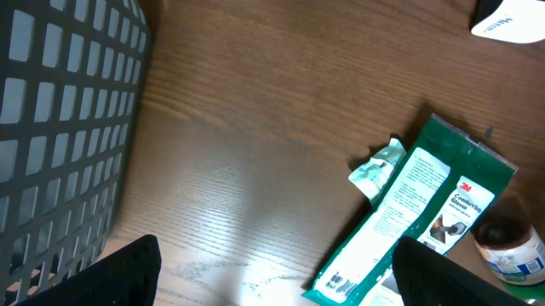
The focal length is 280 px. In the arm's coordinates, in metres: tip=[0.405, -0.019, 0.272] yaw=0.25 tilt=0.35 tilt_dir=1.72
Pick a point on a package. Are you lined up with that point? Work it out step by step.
Package: at (370, 177)
Going straight down, the gripper lands at: (265, 155)
Error right in the picture ≈ 0.135 m
Error up in the picture ≈ -0.025 m
Picture right, in the arm's axes = (cos(yaw), sin(yaw)) = (cos(0.25), sin(0.25)) = (0.969, 0.247)
Picture up, in the arm's axes = (-sin(yaw), cos(yaw)) = (-0.247, 0.969)
Move = error right × picture right + error up × picture up = 0.135 × (0.969, 0.247) + (-0.025) × (-0.247, 0.969) = (0.137, 0.009) m
New position = tip + move = (0.405, -0.019) + (0.137, 0.009) = (0.542, -0.010) m
Length of the move = √(0.137² + 0.009²) = 0.137 m
Lined up (within 0.02 m)? 0.137 ≥ 0.02, so no
